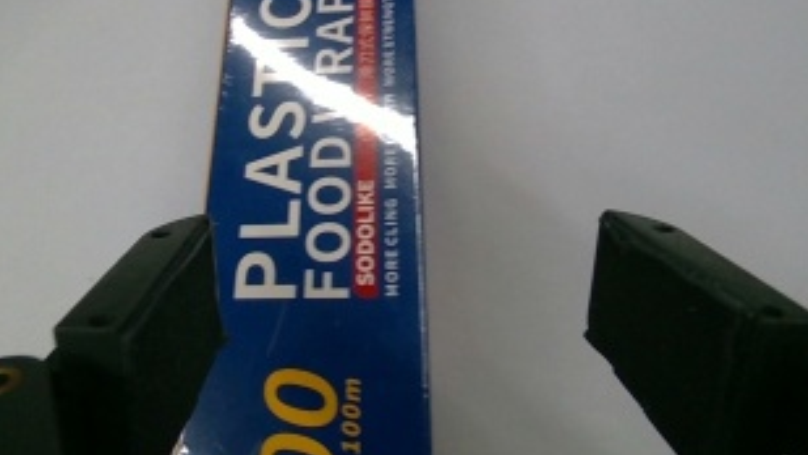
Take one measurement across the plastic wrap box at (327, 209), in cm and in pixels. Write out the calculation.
Physical span ~ 4.9 cm
Edges: (210, 209), (419, 209)
Apparent span = 419 - 210 = 209 px
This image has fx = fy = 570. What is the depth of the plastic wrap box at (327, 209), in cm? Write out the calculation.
Depth = focal length * physical span / apparent span = 570 * 4.9 / 209 = 13.4 cm
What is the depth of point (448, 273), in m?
0.180
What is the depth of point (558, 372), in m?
0.167
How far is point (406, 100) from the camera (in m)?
0.141
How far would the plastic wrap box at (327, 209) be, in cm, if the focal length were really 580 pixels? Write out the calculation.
Depth = focal length * physical span / apparent span = 580 * 4.9 / 209 = 13.6 cm
